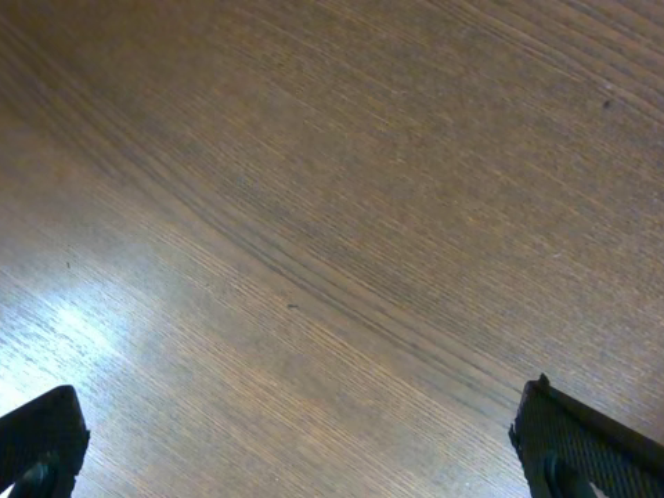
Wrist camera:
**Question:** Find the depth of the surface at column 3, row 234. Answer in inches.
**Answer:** 11.6 in

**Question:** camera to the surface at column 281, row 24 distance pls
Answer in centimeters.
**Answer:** 24.9 cm

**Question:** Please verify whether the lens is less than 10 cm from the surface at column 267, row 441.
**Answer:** no

